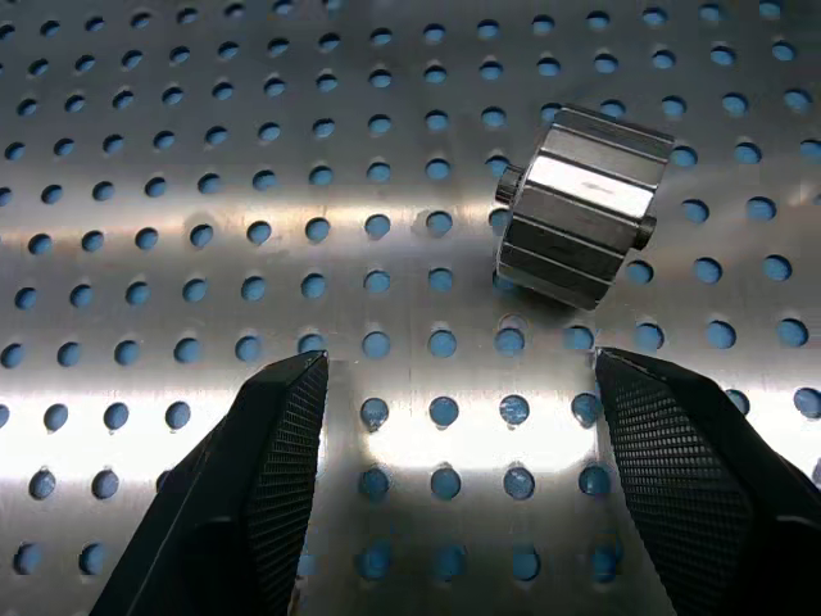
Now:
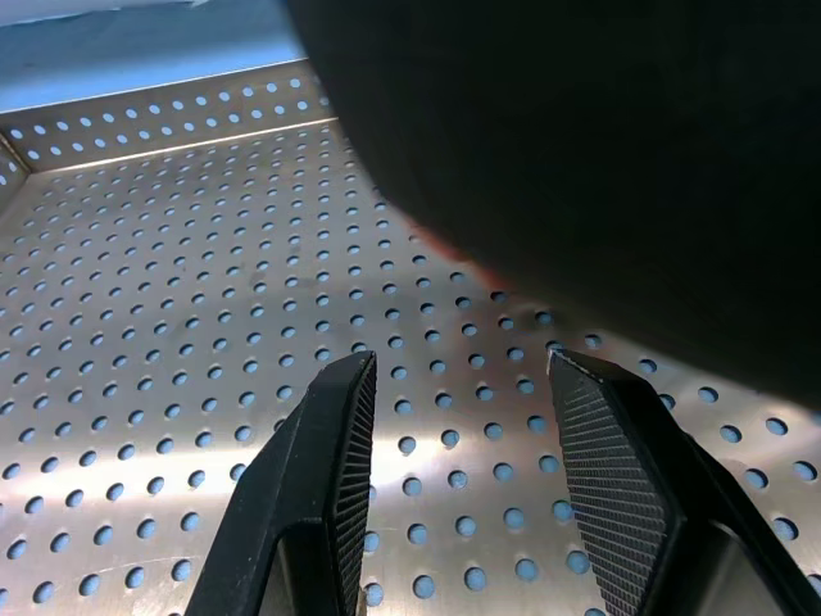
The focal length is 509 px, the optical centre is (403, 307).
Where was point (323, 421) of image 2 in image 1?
on the gripper
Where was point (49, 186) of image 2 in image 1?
out of view
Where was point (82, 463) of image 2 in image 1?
out of view
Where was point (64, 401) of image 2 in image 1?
out of view
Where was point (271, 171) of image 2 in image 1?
out of view
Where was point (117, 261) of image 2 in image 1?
out of view
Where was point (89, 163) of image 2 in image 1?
out of view
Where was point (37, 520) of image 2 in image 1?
out of view
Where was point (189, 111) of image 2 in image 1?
out of view
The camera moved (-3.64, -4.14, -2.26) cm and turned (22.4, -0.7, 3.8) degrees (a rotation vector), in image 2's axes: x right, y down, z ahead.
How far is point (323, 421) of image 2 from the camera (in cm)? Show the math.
In image 1: it moves with the camera, so can't triangulate
Depth by eye ≈ 7.2 cm
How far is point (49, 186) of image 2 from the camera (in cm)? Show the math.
In image 1: out of view, so can't triangulate
Depth by eye ≈ 33.0 cm
